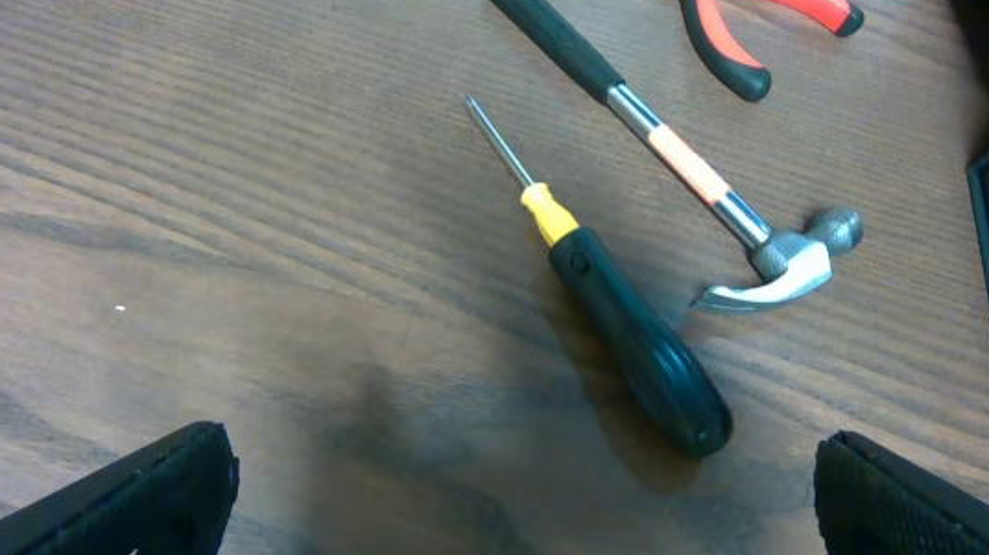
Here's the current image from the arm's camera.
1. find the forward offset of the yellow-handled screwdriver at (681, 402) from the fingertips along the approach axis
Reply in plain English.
It's 6.1 centimeters.
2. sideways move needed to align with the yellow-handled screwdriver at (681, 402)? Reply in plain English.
I'd say 4.3 centimeters right.
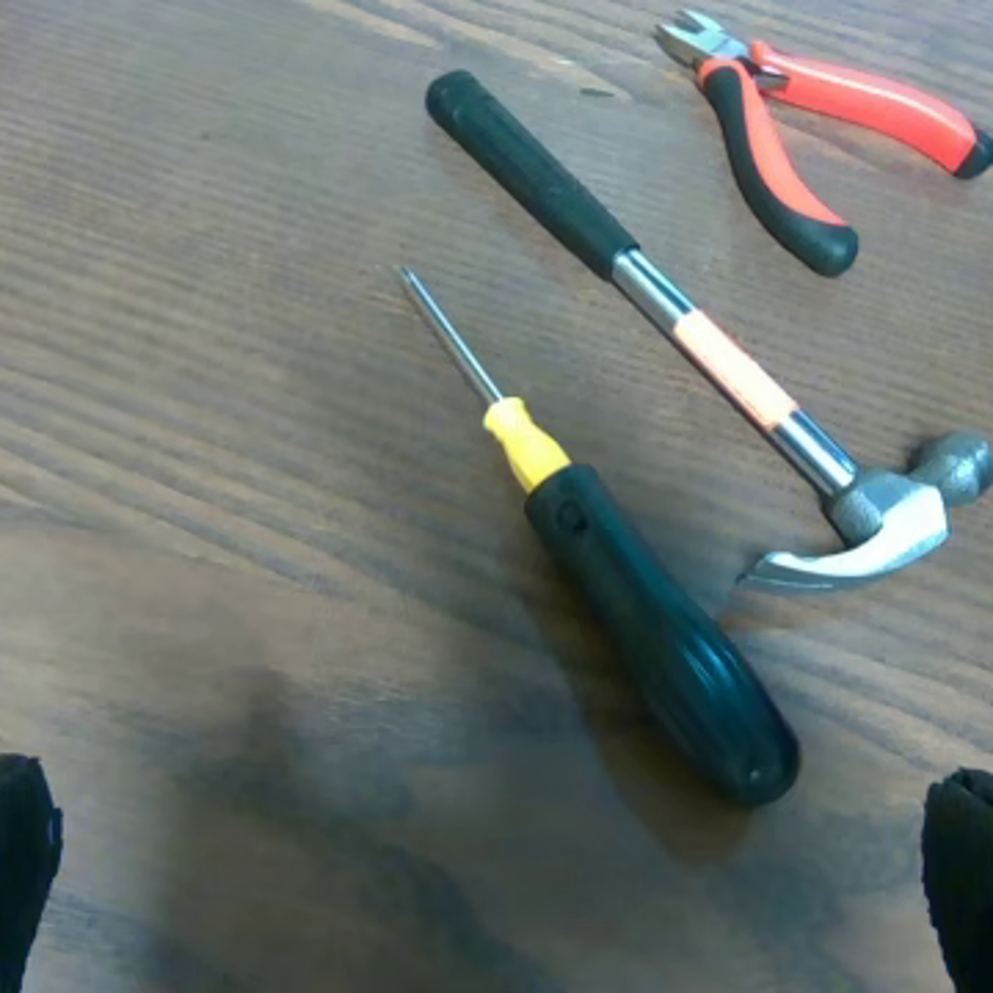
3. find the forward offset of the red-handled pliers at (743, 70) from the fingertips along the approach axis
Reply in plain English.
It's 22.8 centimeters.
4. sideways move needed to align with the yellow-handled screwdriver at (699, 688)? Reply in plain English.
I'd say 3.9 centimeters right.
